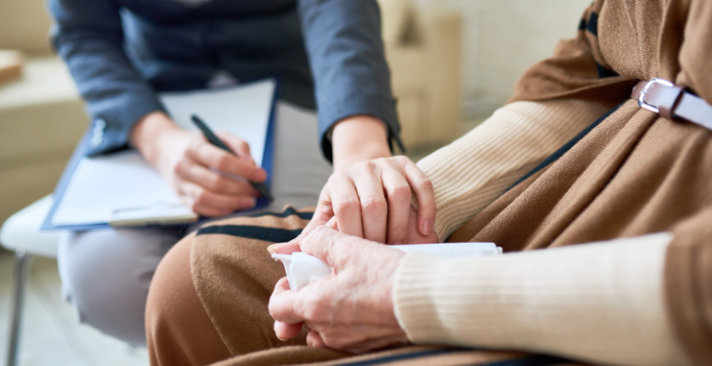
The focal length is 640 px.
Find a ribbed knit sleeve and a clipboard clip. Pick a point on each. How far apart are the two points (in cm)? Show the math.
Ribbed knit sleeve: at (499, 155), depth ~ 58.3 cm
Clipboard clip: at (152, 215), depth ~ 71.1 cm
Gap in the image plane ~ 36.2 cm
Depth gap = 71.1 - 58.3 = 12.8 cm
Total distance = sqrt(gap in the image plane**2 + depth gap**2) = sqrt(36.2**2 + 12.8**2) = 38.4 cm
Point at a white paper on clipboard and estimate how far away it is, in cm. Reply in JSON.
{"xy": [142, 182], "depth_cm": 77.4}
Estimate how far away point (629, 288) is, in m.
0.406
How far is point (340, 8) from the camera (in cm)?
78.8
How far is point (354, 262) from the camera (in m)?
0.471
